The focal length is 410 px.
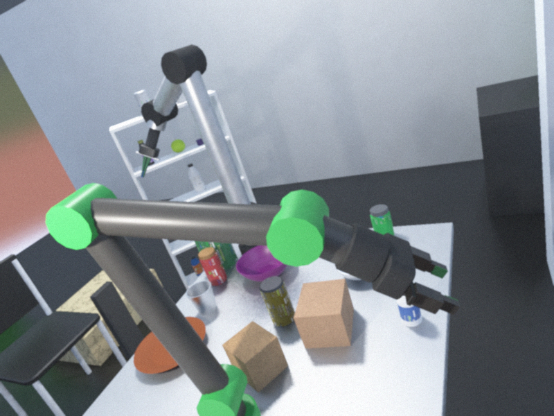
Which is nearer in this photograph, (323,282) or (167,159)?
(323,282)

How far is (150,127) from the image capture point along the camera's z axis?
155.7 centimetres

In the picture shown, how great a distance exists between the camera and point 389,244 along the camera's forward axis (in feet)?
1.850

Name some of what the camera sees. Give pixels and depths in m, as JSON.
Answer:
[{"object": "can", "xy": [277, 301], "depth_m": 1.038}, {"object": "cup", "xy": [203, 300], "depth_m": 1.202}, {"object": "jar", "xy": [212, 266], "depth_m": 1.324}, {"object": "bowl", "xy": [259, 264], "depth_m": 1.377}]

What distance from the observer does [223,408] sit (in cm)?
76.5

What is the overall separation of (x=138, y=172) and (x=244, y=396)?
1563 mm

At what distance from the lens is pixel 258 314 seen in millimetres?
1156

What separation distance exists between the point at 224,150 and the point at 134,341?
5.438 ft

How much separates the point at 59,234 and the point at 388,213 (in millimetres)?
923

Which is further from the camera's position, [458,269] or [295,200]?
[458,269]

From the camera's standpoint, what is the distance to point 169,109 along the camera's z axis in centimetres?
149.4

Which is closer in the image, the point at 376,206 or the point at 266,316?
the point at 266,316

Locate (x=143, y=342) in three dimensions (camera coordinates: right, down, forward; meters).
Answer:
(-0.380, 0.384, 1.165)

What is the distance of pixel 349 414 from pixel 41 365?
1.622 meters

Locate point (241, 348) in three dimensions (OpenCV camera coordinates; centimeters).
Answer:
(-8.0, 31.5, 91.7)

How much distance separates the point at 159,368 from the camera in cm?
106.5

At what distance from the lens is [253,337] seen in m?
0.937

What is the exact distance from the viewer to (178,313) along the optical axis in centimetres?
74.0
